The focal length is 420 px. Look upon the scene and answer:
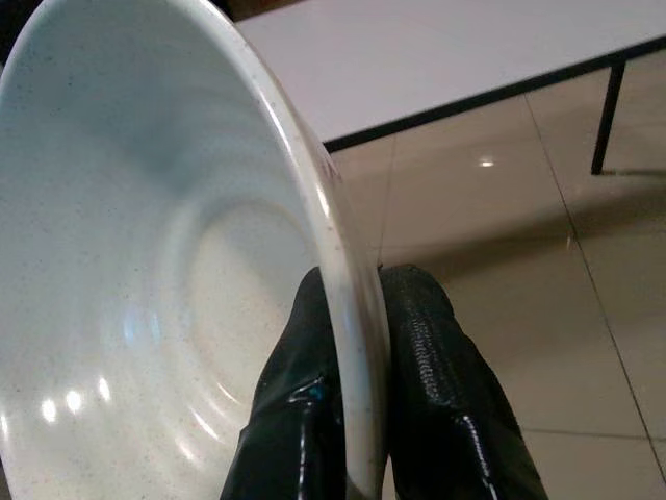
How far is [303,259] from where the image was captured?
0.112 m

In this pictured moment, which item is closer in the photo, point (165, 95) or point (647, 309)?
point (165, 95)

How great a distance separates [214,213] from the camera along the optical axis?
0.131 meters

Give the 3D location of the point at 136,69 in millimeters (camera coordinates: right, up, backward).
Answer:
(-49, 44, -106)

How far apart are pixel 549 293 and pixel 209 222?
0.927m

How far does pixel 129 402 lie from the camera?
0.151 m

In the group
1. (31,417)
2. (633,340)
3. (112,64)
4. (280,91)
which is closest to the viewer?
(280,91)

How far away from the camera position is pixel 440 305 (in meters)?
0.072

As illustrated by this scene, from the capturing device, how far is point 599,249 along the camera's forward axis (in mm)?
937

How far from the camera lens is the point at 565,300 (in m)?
0.887

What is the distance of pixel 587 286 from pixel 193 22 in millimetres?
1008

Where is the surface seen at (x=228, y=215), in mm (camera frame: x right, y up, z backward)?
(-31, 9, -128)

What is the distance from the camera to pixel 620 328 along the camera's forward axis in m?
0.834

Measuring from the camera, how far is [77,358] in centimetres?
15.4

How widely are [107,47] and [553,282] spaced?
98.4 centimetres

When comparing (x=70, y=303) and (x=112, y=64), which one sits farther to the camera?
(x=70, y=303)

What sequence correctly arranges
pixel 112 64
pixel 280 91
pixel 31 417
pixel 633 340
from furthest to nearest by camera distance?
pixel 633 340
pixel 31 417
pixel 112 64
pixel 280 91

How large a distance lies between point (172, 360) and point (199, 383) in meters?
0.013

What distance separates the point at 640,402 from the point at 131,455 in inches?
35.56

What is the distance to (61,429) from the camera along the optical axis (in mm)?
149

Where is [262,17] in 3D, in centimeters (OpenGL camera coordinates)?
(-13.1, 42.9, -79.5)

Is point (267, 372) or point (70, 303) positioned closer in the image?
point (267, 372)

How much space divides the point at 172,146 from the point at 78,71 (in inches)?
1.15
